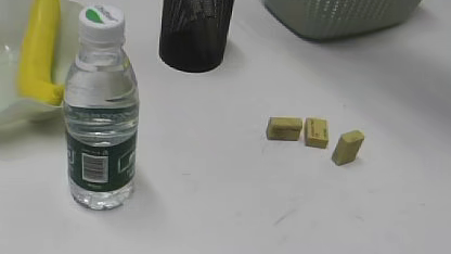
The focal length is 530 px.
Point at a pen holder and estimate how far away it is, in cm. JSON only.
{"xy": [196, 14], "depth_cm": 56.9}
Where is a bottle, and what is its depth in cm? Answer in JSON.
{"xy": [100, 102], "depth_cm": 38.5}
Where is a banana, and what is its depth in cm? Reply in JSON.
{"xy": [35, 85], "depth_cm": 51.7}
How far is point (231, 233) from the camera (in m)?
0.46
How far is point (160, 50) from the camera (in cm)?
63.4
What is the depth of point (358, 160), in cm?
53.2
